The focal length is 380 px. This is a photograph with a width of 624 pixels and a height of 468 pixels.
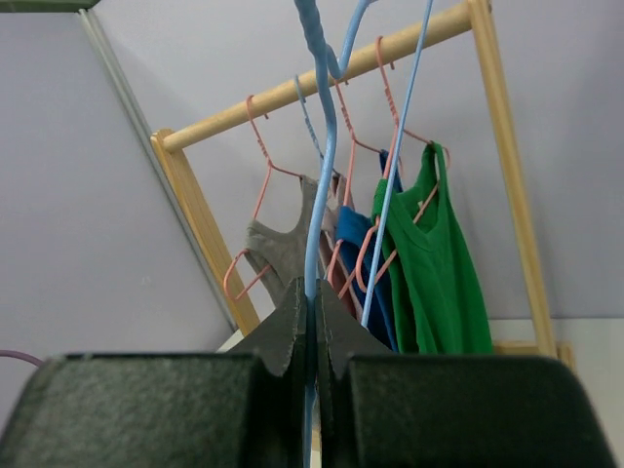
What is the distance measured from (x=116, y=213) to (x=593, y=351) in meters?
1.042

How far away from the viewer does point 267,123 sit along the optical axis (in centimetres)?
84.2

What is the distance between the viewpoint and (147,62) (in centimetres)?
92.9

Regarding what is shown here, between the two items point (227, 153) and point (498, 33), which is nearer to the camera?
point (498, 33)

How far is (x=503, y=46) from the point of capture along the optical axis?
0.582 meters

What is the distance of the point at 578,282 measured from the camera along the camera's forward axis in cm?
69.4

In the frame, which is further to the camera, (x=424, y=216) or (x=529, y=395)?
(x=424, y=216)

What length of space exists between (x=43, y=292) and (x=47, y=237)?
0.387ft

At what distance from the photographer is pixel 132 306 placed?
3.110 feet

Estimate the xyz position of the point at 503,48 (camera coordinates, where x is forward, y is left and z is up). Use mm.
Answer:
(583, -290, 293)

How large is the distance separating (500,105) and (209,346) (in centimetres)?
101.0

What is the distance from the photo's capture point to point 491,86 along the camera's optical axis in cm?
38.3

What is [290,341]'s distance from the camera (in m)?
0.087

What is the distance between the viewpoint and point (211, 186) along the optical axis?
3.317 feet

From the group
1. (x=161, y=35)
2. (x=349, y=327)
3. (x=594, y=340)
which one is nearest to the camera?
(x=349, y=327)

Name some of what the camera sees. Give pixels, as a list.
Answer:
- hanger [325,177]

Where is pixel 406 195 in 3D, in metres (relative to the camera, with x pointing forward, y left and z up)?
(0.467, -0.110, 0.052)

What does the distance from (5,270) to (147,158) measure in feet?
1.410
